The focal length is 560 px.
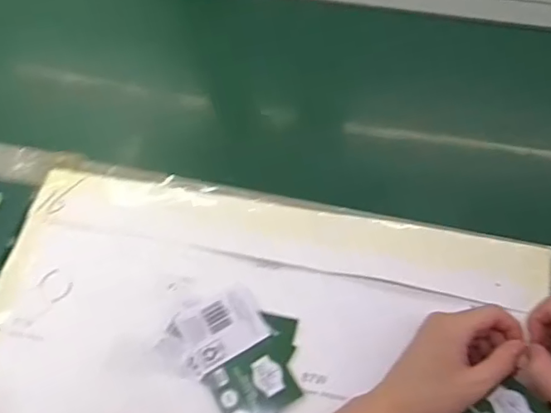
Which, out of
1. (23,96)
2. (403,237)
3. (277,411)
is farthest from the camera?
(23,96)

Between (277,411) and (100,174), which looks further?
(100,174)

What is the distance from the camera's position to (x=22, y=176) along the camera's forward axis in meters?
0.662

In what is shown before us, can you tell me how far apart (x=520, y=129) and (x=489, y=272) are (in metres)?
0.552

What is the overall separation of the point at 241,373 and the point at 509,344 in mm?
236

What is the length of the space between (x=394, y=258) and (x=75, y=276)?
0.327m

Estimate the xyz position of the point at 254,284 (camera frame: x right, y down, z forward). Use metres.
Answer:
(-0.019, 0.077, 0.546)

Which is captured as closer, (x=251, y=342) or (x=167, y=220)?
(x=251, y=342)

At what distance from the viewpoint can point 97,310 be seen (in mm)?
570

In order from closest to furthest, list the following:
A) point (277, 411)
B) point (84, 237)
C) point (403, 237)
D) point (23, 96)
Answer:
point (277, 411), point (403, 237), point (84, 237), point (23, 96)

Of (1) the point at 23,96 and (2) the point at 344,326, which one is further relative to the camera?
(1) the point at 23,96

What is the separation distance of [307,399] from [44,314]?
277 millimetres

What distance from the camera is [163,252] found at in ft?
1.928

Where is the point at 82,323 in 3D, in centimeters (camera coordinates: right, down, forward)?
(-18.8, 11.6, 56.5)

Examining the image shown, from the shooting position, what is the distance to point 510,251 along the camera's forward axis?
0.520 m

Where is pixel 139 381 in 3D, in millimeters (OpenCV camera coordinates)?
(-124, 162, 524)

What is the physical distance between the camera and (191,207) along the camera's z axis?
607 millimetres

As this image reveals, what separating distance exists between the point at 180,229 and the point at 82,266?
10.7 centimetres

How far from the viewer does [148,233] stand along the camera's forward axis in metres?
0.600

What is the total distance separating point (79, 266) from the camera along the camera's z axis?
0.595m

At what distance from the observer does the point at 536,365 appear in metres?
0.421

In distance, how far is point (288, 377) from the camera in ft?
1.655

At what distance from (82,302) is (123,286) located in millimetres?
42
